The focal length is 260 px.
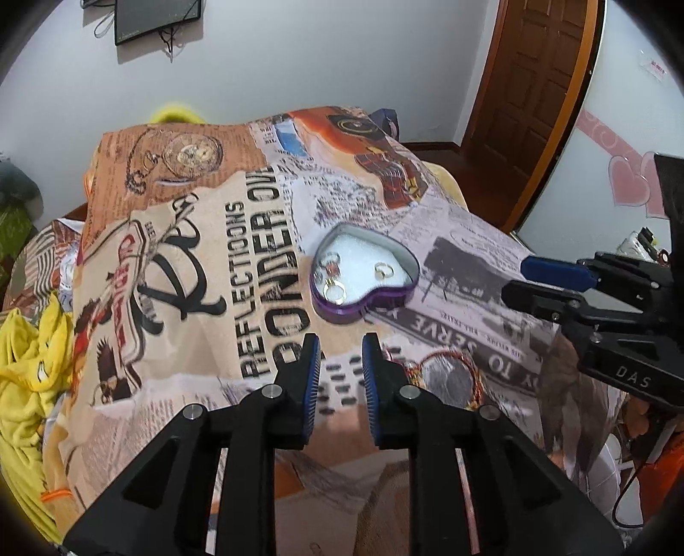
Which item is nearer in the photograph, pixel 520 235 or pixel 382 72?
pixel 520 235

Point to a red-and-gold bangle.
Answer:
(451,377)

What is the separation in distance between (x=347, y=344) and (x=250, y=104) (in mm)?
1345

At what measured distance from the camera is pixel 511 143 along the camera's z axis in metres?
1.428

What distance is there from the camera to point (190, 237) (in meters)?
0.255

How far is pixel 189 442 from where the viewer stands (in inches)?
2.00

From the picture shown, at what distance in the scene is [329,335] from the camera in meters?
0.226

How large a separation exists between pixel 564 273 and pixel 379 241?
17.9cm

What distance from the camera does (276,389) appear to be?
3.02 inches

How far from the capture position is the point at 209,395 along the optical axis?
6.03 inches

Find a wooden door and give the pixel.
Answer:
[535, 94]

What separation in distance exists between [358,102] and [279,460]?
1.682 meters

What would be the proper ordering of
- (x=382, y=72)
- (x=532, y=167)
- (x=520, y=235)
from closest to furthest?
(x=520, y=235), (x=382, y=72), (x=532, y=167)

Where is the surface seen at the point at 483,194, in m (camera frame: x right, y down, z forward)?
(0.991, -0.569, 1.599)

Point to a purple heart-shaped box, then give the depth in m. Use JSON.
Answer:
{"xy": [364, 274], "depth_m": 0.243}

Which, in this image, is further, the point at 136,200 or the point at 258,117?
the point at 258,117

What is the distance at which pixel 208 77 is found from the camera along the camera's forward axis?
33.38 inches

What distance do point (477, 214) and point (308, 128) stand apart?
49.66 inches

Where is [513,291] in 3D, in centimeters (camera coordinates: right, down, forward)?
(9.9, 1.0, 13.0)

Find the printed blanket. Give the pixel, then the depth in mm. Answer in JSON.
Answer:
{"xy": [205, 265], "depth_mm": 245}

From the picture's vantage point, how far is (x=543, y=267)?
0.466 ft
